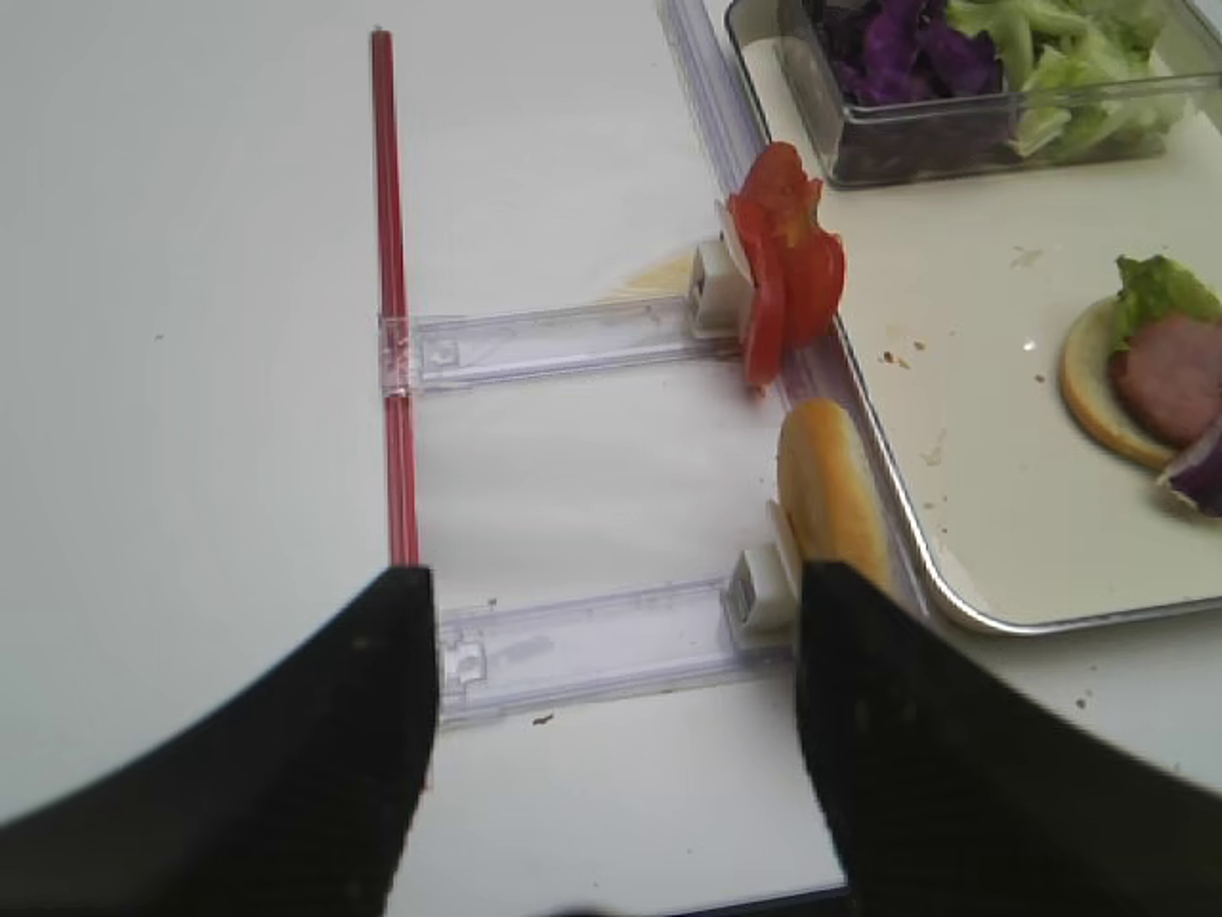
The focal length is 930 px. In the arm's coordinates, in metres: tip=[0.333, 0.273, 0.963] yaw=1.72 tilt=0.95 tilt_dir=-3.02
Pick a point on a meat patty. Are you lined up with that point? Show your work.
Meat patty: pixel (1169, 373)
Going straight down, the gripper lands at: (589, 865)
Error right in the picture ≈ 0.222 m
Error up in the picture ≈ 0.167 m
Picture right, in the arm's axes = (cos(yaw), sin(yaw)) = (cos(1.72), sin(1.72)) = (-0.149, 0.989)
Picture up, in the arm's axes = (-sin(yaw), cos(yaw)) = (-0.989, -0.149)
Move = error right × picture right + error up × picture up = 0.222 × (-0.149, 0.989) + 0.167 × (-0.989, -0.149) = (-0.198, 0.195) m
New position = tip + move = (0.333, 0.273) + (-0.198, 0.195) = (0.135, 0.468) m
Length of the move = √((-0.198)² + 0.195²) = 0.278 m
Lined up (within 0.02 m)? 0.278 ≥ 0.02, so no
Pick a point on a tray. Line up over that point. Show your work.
Tray: pixel (1037, 533)
Going straight down, the gripper lands at: (589, 865)
Error right in the picture ≈ 0.171 m
Error up in the picture ≈ 0.112 m
Picture right, in the arm's axes = (cos(yaw), sin(yaw)) = (cos(1.72), sin(1.72)) = (-0.149, 0.989)
Picture up, in the arm's axes = (-sin(yaw), cos(yaw)) = (-0.989, -0.149)
Move = error right × picture right + error up × picture up = 0.171 × (-0.149, 0.989) + 0.112 × (-0.989, -0.149) = (-0.136, 0.152) m
New position = tip + move = (0.333, 0.273) + (-0.136, 0.152) = (0.197, 0.425) m
Length of the move = √((-0.136)² + 0.152²) = 0.204 m
Lined up to begin with (within 0.02 m)? 0.204 ≥ 0.02, so no
